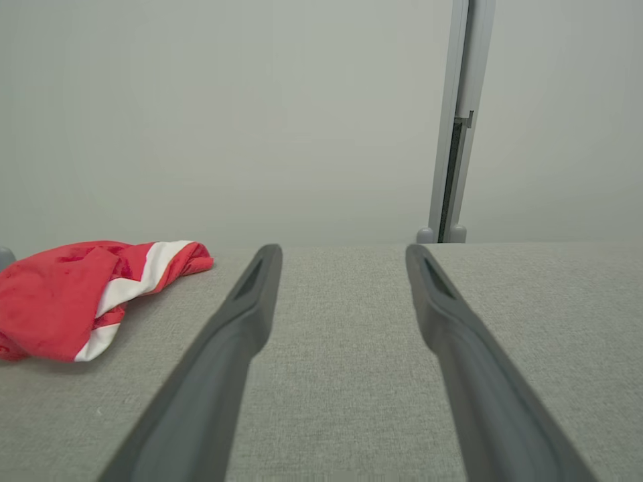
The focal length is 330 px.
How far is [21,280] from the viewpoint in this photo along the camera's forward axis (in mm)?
313

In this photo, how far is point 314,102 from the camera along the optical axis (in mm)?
639

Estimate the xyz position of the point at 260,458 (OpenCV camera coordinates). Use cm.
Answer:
(-3.6, 12.9, 18.8)

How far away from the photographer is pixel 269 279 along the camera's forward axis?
0.092 m

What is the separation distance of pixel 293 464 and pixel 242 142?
1.981 feet

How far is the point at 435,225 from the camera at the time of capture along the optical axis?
74.8 centimetres

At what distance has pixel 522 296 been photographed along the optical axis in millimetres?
301

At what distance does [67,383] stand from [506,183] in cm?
80.3

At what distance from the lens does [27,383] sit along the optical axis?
25.6cm

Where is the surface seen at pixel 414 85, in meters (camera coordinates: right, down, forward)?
(0.183, -0.304, 0.622)

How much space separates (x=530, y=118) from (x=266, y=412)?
0.745 metres

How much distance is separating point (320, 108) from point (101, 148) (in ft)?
1.435

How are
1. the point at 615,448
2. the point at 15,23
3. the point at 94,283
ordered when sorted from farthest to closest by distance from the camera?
the point at 15,23 → the point at 94,283 → the point at 615,448

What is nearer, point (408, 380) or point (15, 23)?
point (408, 380)

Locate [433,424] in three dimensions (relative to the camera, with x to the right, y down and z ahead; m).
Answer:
(0.072, 0.118, 0.194)

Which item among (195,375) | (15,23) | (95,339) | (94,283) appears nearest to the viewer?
(195,375)

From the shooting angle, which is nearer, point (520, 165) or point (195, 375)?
point (195, 375)

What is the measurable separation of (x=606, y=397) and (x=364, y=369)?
0.562 feet

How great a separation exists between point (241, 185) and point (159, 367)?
0.500 m

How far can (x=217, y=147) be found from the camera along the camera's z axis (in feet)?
2.217

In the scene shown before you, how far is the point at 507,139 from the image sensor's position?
665 millimetres

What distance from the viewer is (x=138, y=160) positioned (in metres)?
0.685

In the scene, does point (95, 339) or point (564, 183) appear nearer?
point (95, 339)
